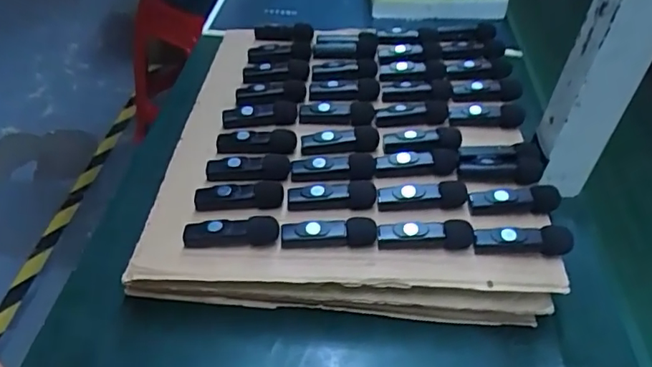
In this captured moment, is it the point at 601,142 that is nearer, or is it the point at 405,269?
the point at 405,269

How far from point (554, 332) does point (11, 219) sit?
1.323 m

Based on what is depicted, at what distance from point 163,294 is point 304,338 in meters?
0.109

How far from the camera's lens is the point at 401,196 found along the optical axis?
1.262 feet

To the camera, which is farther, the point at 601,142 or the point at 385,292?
the point at 601,142

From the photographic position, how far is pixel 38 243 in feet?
4.242

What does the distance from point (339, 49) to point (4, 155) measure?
1.419 meters

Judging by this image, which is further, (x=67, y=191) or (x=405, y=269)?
(x=67, y=191)

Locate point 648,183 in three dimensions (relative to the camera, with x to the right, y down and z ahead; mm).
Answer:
(326, 0, 531)

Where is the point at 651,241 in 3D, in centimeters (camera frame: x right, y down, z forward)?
(28.9, 5.2, 46.5)

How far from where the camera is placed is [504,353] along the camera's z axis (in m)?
0.351

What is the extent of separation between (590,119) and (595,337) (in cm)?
15.9

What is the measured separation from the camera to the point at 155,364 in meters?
0.350

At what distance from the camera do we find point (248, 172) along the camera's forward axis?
0.407 meters

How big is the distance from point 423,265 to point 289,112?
0.618 ft

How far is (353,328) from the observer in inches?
14.69

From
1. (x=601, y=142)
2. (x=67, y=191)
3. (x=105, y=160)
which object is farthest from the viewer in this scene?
(x=105, y=160)

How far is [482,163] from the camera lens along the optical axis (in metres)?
0.407

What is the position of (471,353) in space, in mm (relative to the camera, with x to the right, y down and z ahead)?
(98, 114, 352)

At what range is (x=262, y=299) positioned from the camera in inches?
14.89

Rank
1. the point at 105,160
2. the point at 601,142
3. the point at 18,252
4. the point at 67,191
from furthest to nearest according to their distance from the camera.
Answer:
the point at 105,160, the point at 67,191, the point at 18,252, the point at 601,142

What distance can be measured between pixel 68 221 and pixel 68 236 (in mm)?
41

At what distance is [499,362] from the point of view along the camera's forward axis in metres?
0.347
